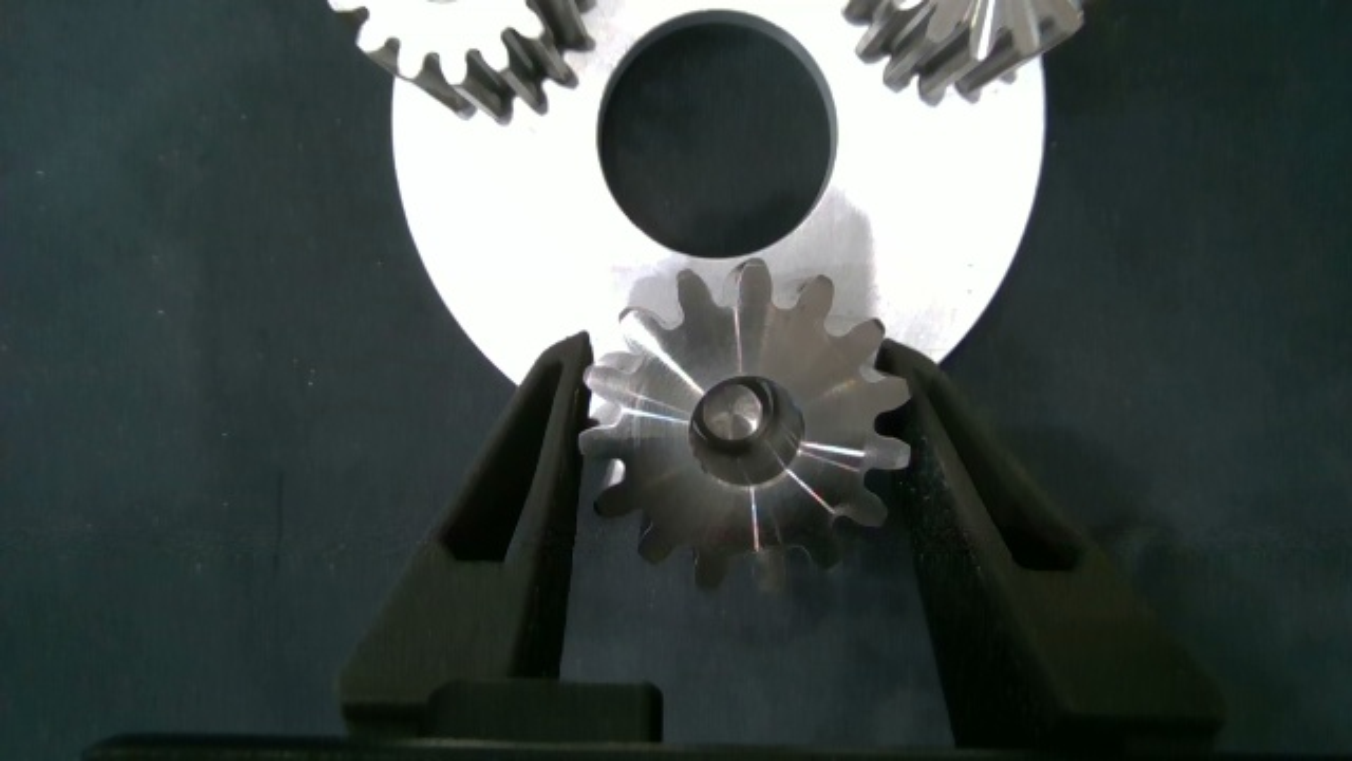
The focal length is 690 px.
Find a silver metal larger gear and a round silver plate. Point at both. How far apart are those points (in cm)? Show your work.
Silver metal larger gear: at (748, 398), depth ≈ 10.0 cm
Round silver plate: at (541, 261), depth ≈ 14.9 cm
Offset across the image ≈ 4.9 cm
Depth offset = 14.9 - 10.0 = 4.9 cm
Distance = √(offset across the image² + depth offset²) = √(4.9² + 4.9²) = 6.9 cm
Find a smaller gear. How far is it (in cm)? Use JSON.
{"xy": [476, 49], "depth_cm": 11.8}
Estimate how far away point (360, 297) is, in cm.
15.7
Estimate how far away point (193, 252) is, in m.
0.156
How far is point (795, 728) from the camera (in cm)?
17.4
